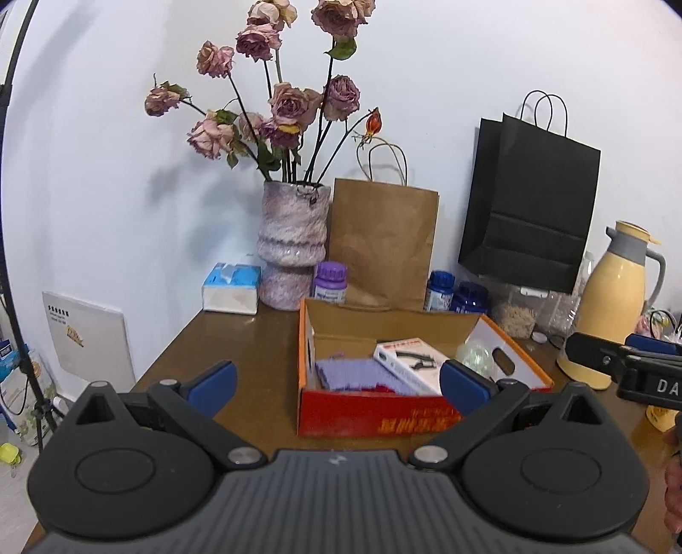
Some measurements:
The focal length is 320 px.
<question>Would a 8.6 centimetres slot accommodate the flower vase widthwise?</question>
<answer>No.</answer>
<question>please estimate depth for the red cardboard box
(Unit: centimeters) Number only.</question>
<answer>52.2</answer>
